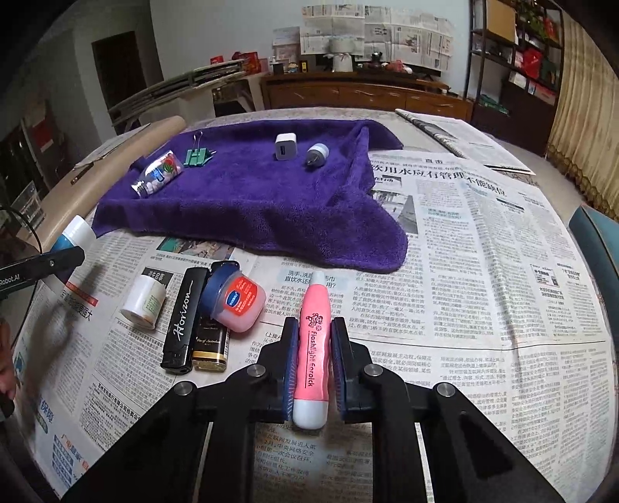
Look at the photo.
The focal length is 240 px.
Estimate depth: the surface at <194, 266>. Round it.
18 centimeters or so.
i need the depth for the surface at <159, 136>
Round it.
Roughly 42 centimeters from the viewpoint.
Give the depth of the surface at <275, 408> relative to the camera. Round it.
The depth is 6 centimeters.
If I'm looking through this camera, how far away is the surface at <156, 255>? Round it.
I'd estimate 19 centimeters.
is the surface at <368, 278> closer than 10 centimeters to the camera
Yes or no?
No
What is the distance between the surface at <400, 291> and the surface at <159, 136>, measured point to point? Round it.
Straight line: 60 centimeters.
